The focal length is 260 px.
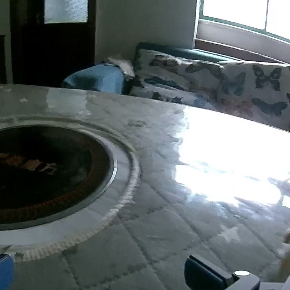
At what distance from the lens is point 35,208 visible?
22.2cm

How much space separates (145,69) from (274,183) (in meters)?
1.536

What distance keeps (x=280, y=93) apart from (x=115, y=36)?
1269 millimetres

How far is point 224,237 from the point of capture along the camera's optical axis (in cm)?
21.3

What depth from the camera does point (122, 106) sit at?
1.654 ft

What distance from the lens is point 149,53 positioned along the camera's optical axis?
1.778 metres

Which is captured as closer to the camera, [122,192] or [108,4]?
[122,192]

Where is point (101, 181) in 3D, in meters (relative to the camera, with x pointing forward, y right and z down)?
(0.272, -0.046, 0.038)

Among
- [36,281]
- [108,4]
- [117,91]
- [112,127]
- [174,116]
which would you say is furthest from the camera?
[108,4]

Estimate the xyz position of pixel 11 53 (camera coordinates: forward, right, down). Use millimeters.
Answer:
(2149, -1187, -910)

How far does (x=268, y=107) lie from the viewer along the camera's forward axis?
64.06 inches

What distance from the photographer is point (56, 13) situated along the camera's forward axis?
2316 millimetres

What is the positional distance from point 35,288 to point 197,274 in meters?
0.109

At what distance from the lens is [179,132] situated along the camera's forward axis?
420 mm

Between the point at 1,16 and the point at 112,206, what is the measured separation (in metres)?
2.517

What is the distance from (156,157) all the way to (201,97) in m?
1.405

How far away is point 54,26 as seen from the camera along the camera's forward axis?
219.0cm

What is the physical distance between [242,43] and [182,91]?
3.694 feet

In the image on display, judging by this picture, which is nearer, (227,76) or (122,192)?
(122,192)

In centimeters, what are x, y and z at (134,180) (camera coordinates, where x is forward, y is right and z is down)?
(27.9, -1.1, 3.7)

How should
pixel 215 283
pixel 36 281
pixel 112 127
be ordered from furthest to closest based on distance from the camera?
pixel 112 127
pixel 36 281
pixel 215 283

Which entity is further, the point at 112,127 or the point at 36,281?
the point at 112,127

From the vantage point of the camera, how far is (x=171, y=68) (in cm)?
171.5
